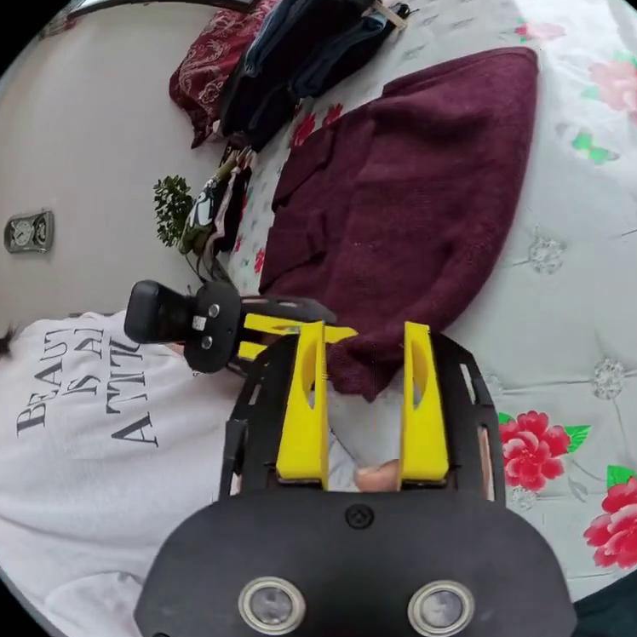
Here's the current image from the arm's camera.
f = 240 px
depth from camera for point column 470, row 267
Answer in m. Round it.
0.20 m
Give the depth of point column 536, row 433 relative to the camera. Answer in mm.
145 mm
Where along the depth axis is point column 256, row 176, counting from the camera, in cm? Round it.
93 cm
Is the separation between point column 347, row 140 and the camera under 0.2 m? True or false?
false
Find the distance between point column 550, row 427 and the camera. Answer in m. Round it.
0.13 m
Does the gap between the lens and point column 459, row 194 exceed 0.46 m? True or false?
false
